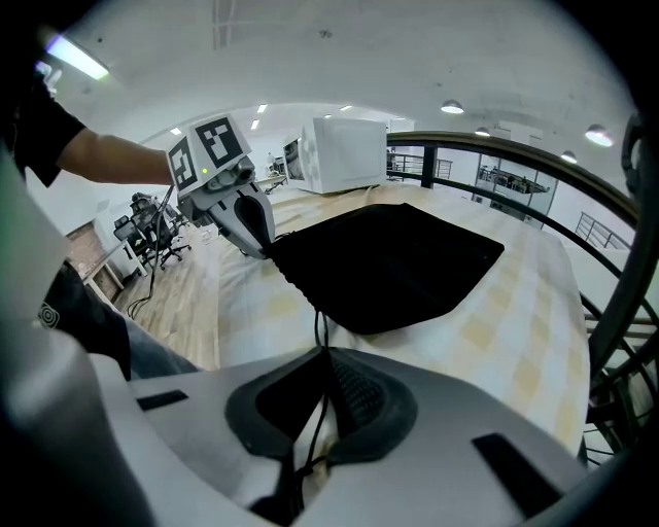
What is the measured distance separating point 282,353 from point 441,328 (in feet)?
0.445

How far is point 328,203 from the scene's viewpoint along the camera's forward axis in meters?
0.435

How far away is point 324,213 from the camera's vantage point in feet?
1.193

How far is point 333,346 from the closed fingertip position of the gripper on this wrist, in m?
0.019

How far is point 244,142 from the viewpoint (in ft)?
0.496

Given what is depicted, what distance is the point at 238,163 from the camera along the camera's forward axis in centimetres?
15.4

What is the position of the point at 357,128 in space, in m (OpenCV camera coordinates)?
(0.096, -0.469, 0.403)

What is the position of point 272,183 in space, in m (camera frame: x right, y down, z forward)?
(-0.822, -1.264, 2.027)

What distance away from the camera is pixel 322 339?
0.122 metres

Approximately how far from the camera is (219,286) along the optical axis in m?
0.189

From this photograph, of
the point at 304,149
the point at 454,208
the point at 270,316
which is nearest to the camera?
the point at 270,316

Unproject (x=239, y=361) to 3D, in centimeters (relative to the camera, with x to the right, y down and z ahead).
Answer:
(-7.5, 7.7, 10.9)

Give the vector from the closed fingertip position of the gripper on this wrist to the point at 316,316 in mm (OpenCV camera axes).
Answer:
(-4, -11, 31)

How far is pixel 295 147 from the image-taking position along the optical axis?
0.523m

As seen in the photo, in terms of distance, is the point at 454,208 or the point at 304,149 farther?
the point at 304,149

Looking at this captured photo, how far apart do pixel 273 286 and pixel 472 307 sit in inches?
8.65

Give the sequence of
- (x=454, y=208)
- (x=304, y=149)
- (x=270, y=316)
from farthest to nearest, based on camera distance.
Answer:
(x=304, y=149) → (x=454, y=208) → (x=270, y=316)

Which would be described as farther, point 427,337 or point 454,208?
point 454,208

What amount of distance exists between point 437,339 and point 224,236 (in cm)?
26.5

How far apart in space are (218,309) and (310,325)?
114 millimetres

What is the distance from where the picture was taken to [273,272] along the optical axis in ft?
0.659

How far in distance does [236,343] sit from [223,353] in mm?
15

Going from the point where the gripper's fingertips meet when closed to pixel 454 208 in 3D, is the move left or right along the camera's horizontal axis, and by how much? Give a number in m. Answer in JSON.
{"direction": "right", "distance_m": 0.366}

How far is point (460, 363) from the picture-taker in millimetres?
88

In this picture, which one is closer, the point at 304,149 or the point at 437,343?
the point at 437,343

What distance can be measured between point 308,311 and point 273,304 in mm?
41
